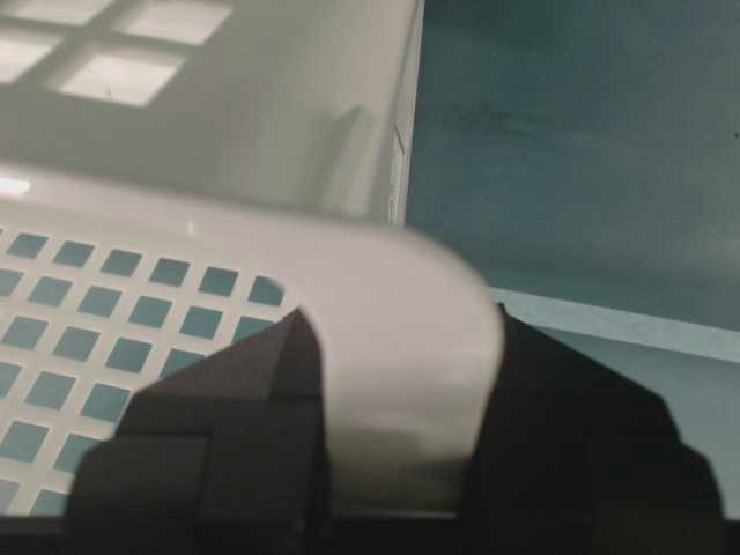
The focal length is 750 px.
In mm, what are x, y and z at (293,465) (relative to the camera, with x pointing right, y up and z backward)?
(-9, -21, -90)

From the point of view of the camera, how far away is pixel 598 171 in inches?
8.19

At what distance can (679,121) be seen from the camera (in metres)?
0.195

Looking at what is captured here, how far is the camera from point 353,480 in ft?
0.337

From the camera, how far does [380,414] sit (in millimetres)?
96

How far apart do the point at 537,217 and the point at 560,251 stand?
0.014 meters

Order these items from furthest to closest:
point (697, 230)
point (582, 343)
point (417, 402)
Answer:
point (582, 343)
point (697, 230)
point (417, 402)

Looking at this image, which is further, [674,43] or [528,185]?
[528,185]

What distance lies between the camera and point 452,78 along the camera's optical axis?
200 mm

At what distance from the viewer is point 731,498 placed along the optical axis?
273mm

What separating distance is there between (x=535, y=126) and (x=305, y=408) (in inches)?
5.23

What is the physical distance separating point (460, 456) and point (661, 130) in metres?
0.135

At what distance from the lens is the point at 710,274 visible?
22.0 centimetres

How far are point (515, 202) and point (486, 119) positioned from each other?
2.8cm

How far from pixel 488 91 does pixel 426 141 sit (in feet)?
0.075

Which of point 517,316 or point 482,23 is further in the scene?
point 517,316

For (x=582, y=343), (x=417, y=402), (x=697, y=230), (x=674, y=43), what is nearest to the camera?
(x=417, y=402)

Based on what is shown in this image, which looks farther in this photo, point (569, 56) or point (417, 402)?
point (569, 56)

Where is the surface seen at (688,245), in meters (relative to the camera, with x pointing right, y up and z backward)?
(0.093, 0.012, -0.216)

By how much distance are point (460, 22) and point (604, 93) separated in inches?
1.63

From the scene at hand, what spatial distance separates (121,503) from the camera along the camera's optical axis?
0.085m

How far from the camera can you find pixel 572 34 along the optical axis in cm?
18.7

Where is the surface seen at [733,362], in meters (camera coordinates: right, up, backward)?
(0.117, -0.024, -0.238)
